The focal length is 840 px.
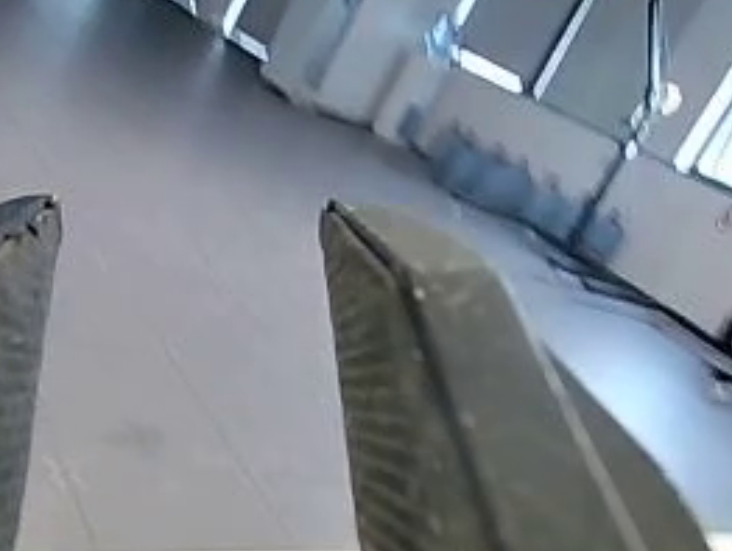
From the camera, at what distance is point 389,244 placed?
80 mm

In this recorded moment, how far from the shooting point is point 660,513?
0.06 m

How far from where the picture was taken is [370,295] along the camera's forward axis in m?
0.08

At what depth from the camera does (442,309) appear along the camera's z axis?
72mm

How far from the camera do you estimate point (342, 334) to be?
87 millimetres
